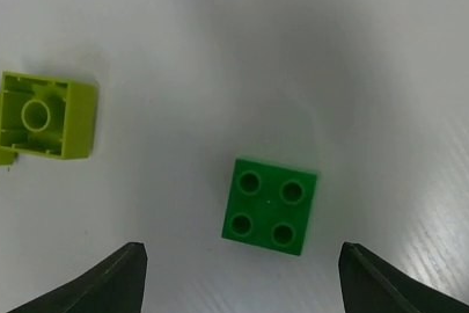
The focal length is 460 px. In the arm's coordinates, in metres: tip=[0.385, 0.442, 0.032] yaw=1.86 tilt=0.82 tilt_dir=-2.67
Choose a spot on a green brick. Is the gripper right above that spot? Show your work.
Green brick: pixel (269, 206)
Where the gripper would land: (254, 240)
Offset right in the image ≈ 0.006 m
Offset up in the image ≈ 0.013 m
Image right, in the arm's axes = (cos(yaw), sin(yaw)) = (cos(1.86), sin(1.86)) = (-0.285, 0.958)
Image up, in the arm's axes = (-sin(yaw), cos(yaw)) = (-0.958, -0.285)
Move = offset right × image right + offset up × image up = 0.006 × (-0.285, 0.958) + 0.013 × (-0.958, -0.285) = (-0.014, 0.002) m
Target = tip + move = (0.385, 0.442) + (-0.014, 0.002) = (0.371, 0.444) m
Distance to move = √((-0.014)² + 0.002²) = 0.014 m
Lined up (within 0.02 m)? 0.014 < 0.02, so yes
